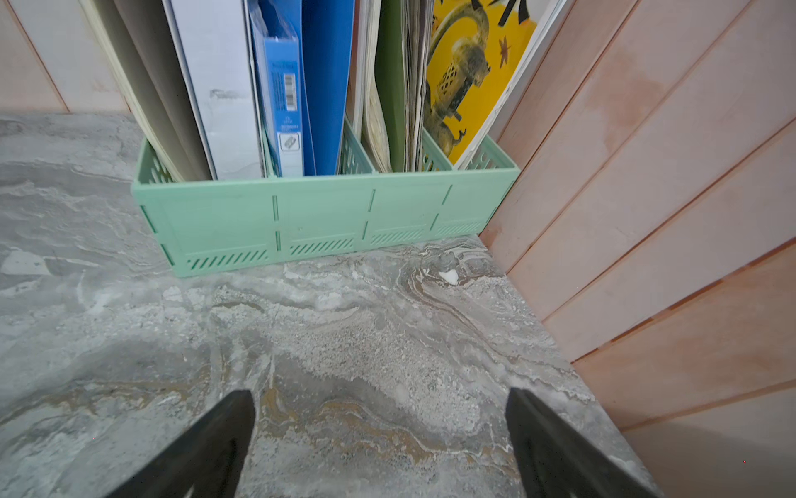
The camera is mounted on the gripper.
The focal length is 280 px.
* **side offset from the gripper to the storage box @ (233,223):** 115mm left
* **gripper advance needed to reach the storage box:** 134mm
